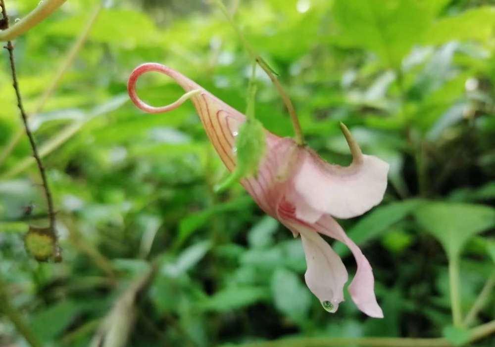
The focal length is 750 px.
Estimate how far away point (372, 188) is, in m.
0.096
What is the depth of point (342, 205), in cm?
9.4
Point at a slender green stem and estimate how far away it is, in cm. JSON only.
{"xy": [285, 102], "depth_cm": 9.8}
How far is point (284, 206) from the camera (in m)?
0.098
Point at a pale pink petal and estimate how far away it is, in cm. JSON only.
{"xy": [362, 271], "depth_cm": 9.6}
